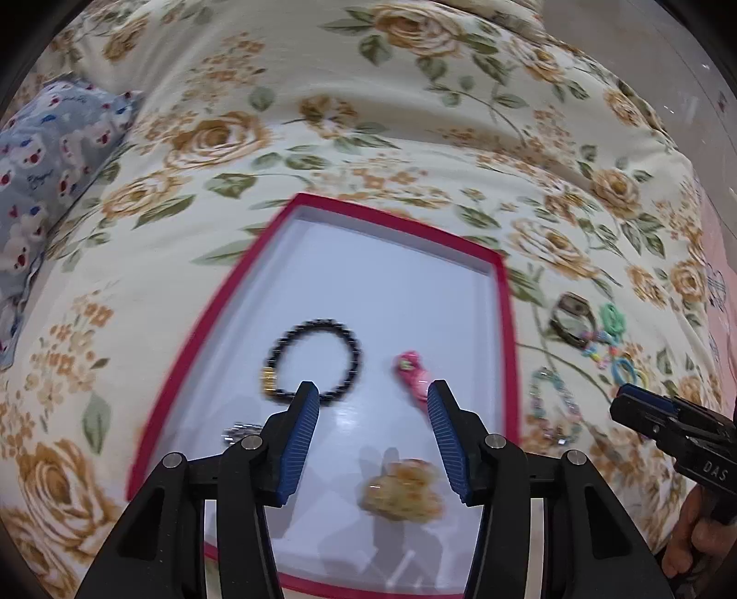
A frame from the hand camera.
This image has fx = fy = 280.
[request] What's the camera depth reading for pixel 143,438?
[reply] Roughly 10.6 cm.
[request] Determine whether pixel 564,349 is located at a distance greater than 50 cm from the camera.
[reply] No.
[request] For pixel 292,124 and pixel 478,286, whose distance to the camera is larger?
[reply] Pixel 292,124.
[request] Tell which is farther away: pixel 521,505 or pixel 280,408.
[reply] Pixel 280,408.
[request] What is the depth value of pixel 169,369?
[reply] Roughly 17.1 cm.
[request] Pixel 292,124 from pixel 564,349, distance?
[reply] Roughly 49.5 cm.
